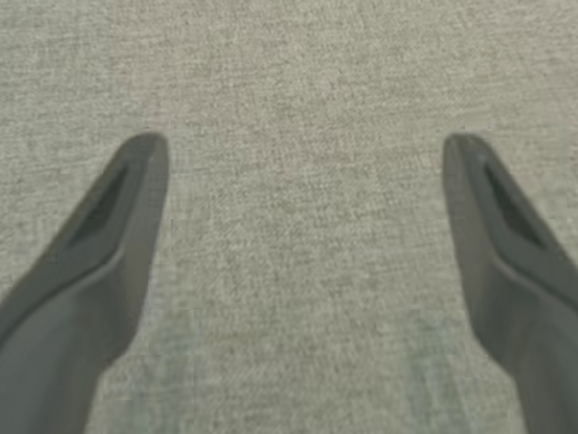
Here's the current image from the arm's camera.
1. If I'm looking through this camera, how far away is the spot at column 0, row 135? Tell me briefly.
Estimated at 15.9 cm.
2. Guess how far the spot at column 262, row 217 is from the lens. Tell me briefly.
Roughly 14.9 cm from the viewpoint.
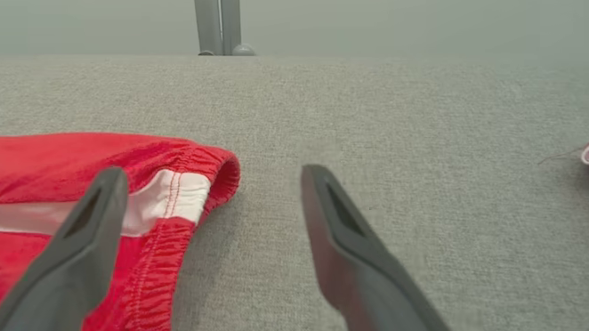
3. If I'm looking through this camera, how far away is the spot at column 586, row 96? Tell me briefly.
Estimated at 35.9 cm.
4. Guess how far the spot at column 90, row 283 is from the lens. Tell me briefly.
Roughly 7.7 cm from the viewpoint.
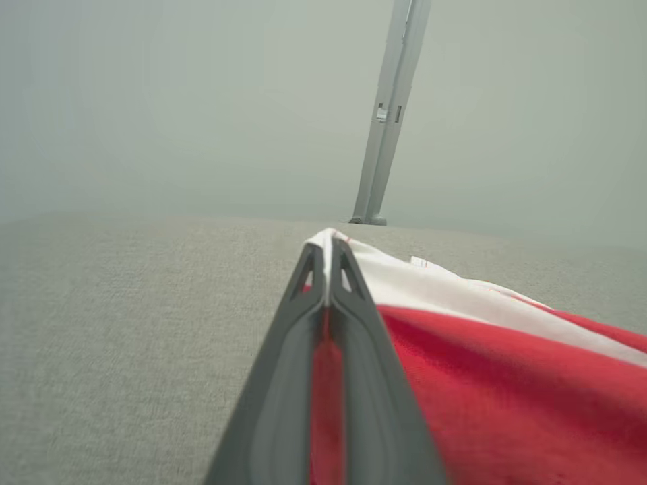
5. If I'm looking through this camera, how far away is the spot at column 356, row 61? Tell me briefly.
Estimated at 62.6 cm.
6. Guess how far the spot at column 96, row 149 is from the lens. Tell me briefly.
Roughly 65.1 cm from the viewpoint.
